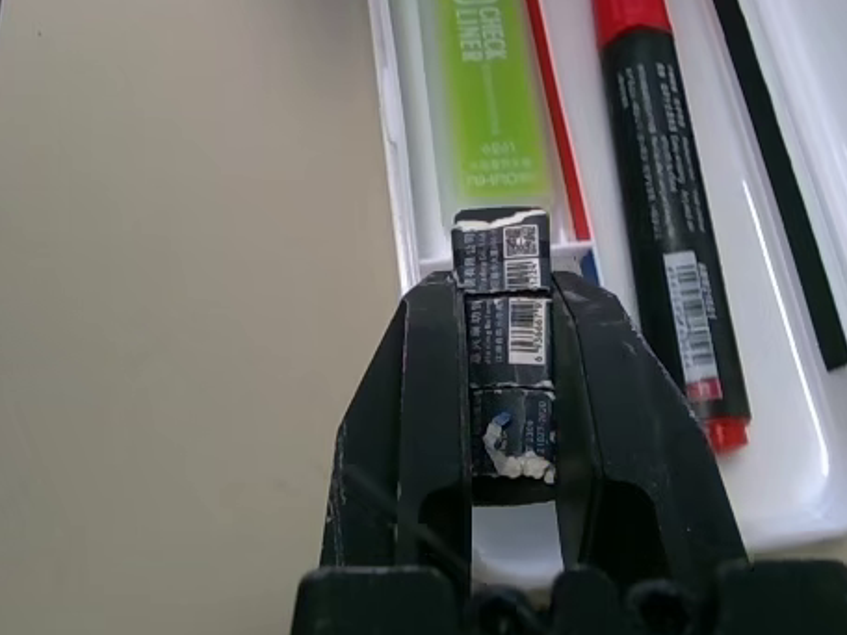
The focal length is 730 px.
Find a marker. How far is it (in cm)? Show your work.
Location: (686, 322)
Edge pixels: (623, 203), (703, 186)
Size in pixels = √((703 - 623)² + (203 - 186)²) = 82 px
Actual size ≈ 1.6 cm
Distance = focal length · actual size / size in pixels = 730 · 1.6 / 82 = 14.2 cm
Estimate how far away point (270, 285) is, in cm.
15.6
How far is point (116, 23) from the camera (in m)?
0.18
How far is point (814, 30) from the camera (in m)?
0.16
